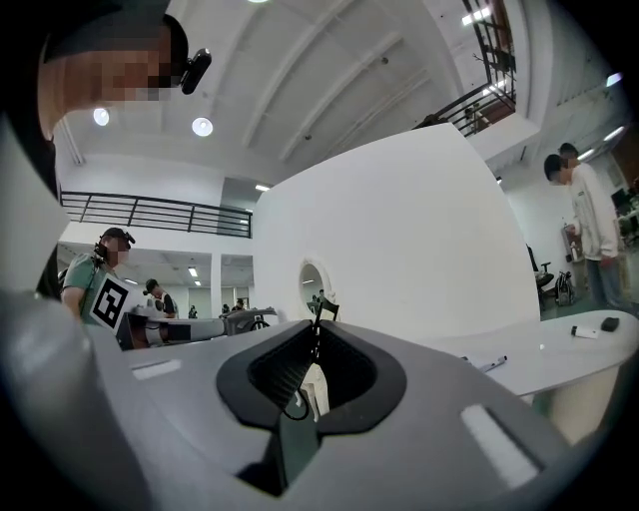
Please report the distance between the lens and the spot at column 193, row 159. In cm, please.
321.0 cm.
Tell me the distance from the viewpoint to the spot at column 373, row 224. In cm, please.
110.1 cm.
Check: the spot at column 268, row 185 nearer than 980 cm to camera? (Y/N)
Y.
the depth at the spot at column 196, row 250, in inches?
105.5 in.
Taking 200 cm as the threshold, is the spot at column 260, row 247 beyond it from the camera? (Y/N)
Y.
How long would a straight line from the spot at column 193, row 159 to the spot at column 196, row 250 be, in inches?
115.5 in.
